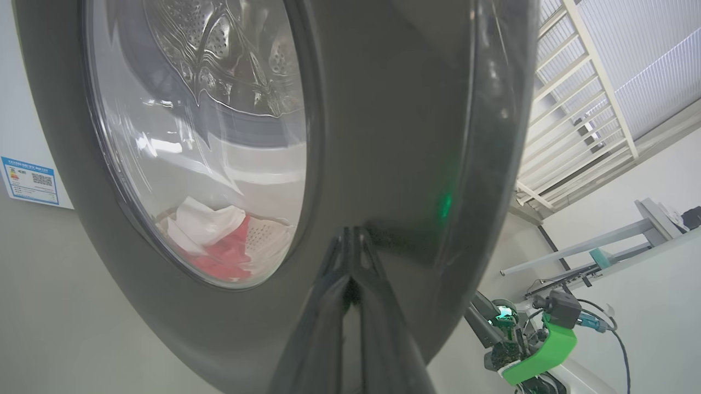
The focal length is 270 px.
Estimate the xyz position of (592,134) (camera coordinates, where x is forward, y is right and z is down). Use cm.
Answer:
(198.7, 184.8, -43.1)

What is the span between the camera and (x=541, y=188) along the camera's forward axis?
2.368 m

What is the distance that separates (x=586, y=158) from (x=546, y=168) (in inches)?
12.58

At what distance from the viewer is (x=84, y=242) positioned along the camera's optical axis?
53.3 cm

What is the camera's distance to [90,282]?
0.499 metres

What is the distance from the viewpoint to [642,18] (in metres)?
1.419

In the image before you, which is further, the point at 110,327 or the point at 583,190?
the point at 583,190

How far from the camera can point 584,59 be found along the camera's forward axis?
63.47 inches

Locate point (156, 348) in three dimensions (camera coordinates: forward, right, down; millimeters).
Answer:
(491, -380, 306)

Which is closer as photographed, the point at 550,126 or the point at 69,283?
the point at 69,283

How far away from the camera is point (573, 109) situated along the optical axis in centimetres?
185.6

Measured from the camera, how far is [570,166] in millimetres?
2198

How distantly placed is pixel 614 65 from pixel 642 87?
1.137 feet

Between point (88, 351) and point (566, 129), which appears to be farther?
point (566, 129)

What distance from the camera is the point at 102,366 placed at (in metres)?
0.434

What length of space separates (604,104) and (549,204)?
0.999 metres

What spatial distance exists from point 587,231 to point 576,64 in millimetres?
1397
